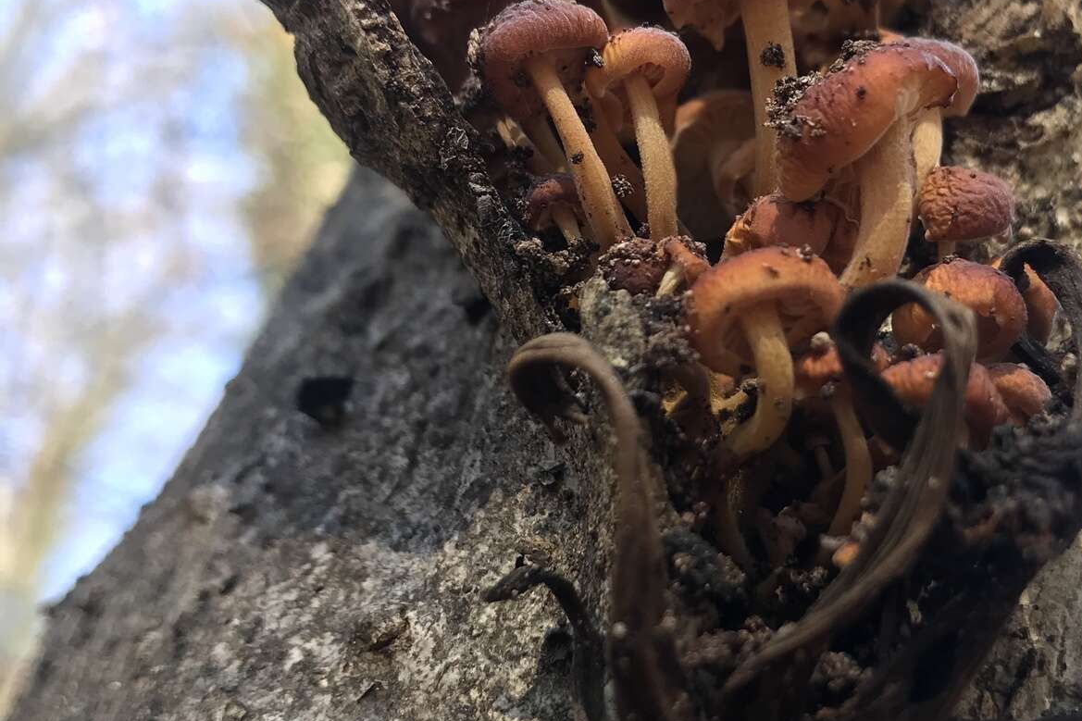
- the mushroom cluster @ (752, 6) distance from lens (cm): 23.6
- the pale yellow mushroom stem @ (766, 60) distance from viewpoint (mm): 235
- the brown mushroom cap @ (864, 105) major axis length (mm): 26
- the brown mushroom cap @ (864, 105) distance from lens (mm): 211
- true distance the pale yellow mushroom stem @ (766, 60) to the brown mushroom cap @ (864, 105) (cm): 2.9
